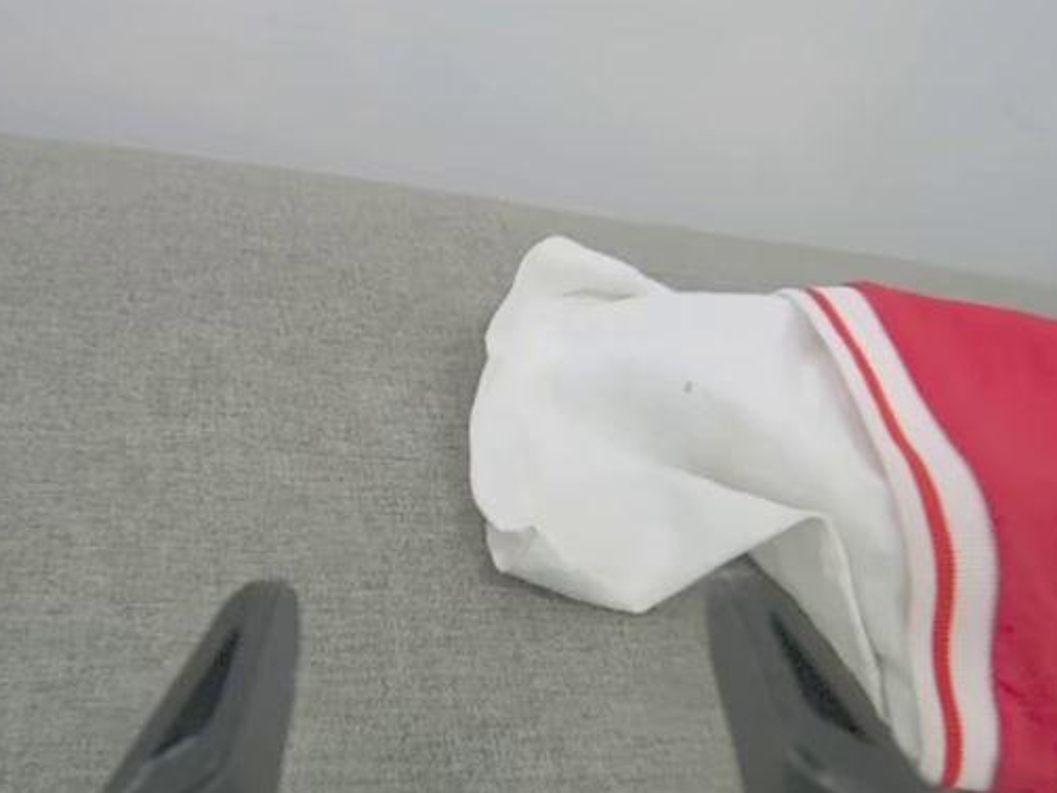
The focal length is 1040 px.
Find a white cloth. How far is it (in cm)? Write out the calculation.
Location: (667, 442)
Endpoints: (488, 363), (904, 555)
Apparent size = √((904 - 488)² + (555 - 363)²) = 458 px
Actual size ≈ 9.9 cm
Depth = focal length × actual size / apparent size = 1040 × 9.9 / 458 = 22.5 cm
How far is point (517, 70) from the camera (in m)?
0.50
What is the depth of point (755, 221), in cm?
58.2
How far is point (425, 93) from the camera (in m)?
0.50
